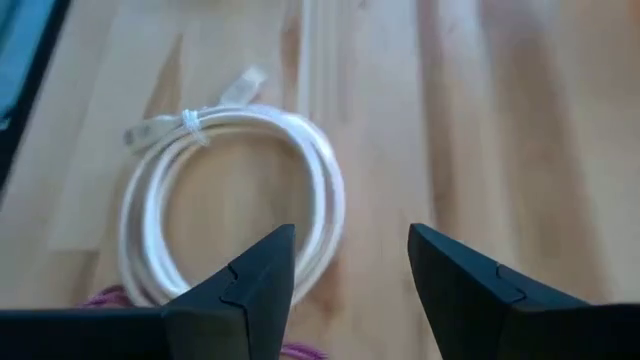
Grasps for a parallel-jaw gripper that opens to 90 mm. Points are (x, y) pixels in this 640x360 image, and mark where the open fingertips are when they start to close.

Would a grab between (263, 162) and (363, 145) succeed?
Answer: Yes

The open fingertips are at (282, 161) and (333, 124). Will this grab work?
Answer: Yes

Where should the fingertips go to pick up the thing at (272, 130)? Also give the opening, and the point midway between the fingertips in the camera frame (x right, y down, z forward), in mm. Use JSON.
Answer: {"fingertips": [[274, 155], [341, 140]], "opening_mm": 47, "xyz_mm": [-14, -23, 220]}

